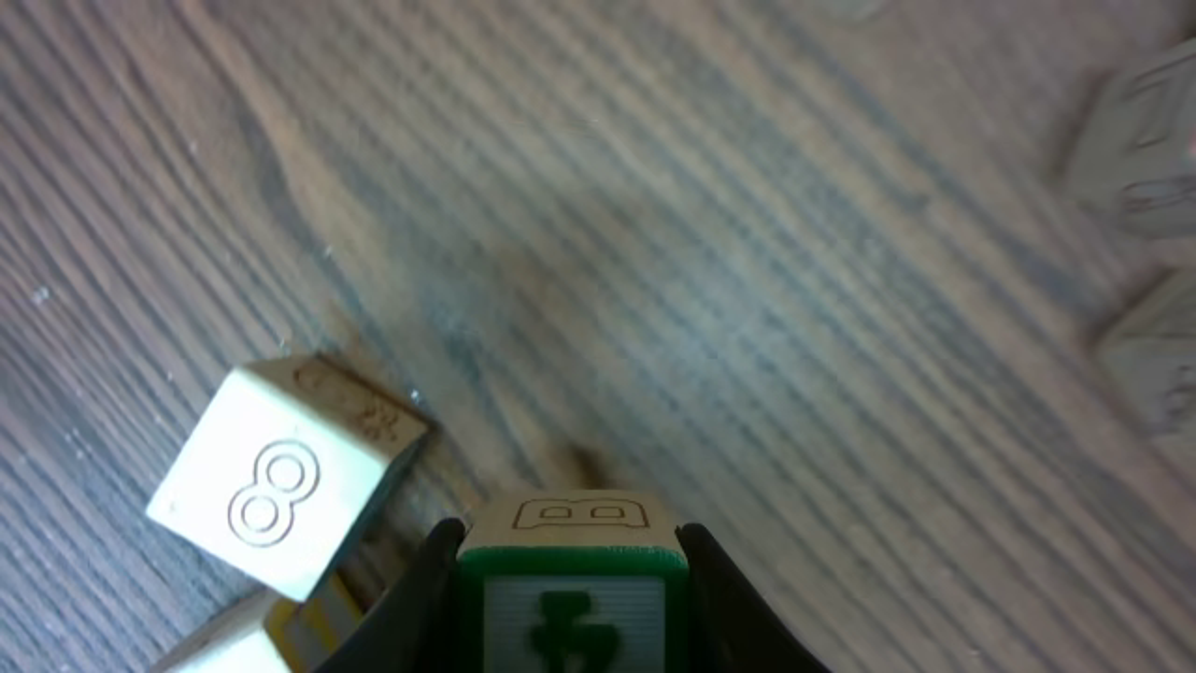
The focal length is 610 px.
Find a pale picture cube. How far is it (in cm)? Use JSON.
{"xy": [301, 440], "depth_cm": 9.9}
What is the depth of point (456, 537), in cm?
8.6
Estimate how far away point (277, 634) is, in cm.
10.3
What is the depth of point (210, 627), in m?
0.121
